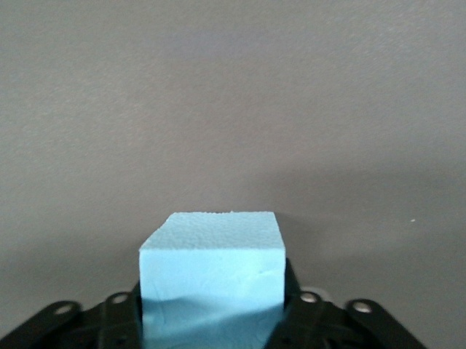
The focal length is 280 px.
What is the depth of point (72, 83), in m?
0.155
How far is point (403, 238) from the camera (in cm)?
16.3
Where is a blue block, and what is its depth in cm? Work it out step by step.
Location: (212, 267)
Edges: (140, 280), (284, 280)
Apparent span = 284 - 140 = 144 px
Real span: about 5.8 cm
Depth = focal length * real span / apparent span = 280 * 5.8 / 144 = 11.3 cm
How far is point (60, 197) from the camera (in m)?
0.162
